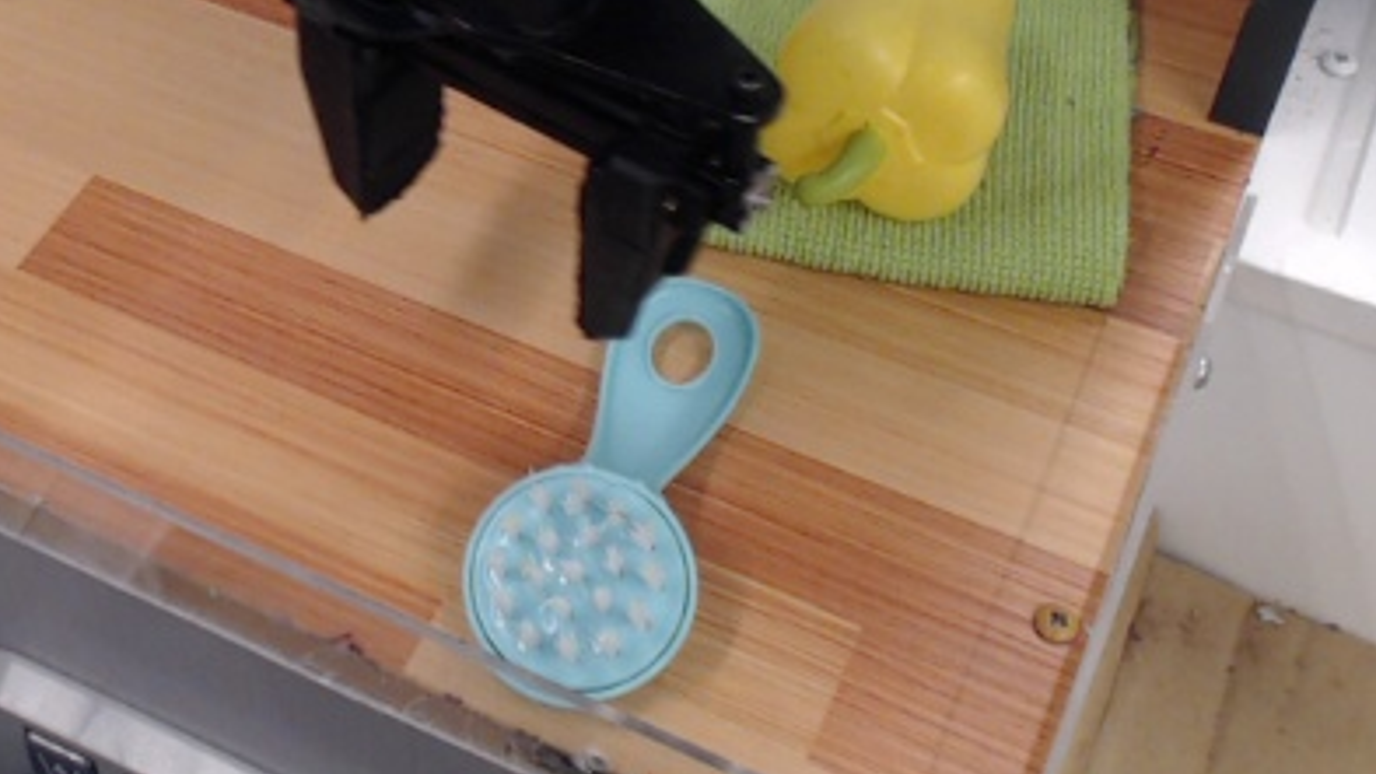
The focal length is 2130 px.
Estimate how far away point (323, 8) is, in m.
0.387
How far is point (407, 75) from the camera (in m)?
0.409
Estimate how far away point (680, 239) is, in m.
0.396
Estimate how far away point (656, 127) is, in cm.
35.9
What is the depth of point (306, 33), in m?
0.392
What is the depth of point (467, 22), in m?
0.361
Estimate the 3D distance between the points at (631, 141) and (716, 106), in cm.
1.9
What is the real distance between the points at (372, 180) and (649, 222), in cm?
7.3
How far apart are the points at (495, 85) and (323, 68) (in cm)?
3.4
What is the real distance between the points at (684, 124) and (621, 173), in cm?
1.3
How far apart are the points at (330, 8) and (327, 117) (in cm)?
2.7
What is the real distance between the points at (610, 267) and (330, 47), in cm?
6.5
